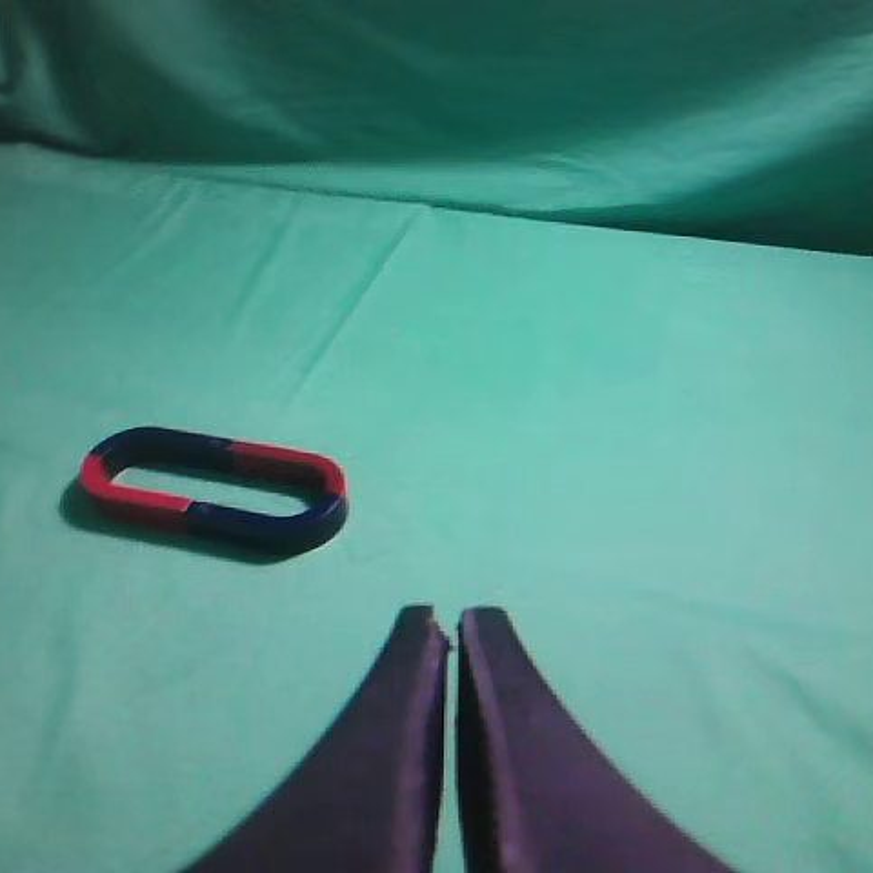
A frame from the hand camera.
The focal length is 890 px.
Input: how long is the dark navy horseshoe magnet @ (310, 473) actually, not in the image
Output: 15.4 cm
